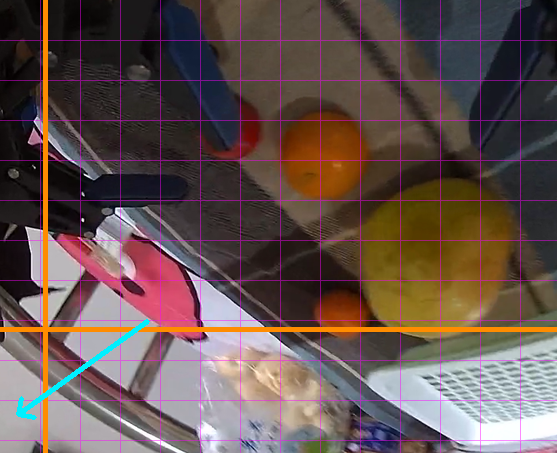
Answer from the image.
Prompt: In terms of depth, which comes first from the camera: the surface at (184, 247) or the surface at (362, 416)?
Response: the surface at (184, 247)

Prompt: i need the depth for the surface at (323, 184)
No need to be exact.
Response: 157 millimetres

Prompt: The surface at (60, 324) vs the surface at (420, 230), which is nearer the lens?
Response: the surface at (420, 230)

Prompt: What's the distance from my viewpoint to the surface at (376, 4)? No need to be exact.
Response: 122 millimetres

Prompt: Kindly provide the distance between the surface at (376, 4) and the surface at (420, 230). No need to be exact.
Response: 97 millimetres

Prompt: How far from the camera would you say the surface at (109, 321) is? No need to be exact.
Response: 1359 millimetres

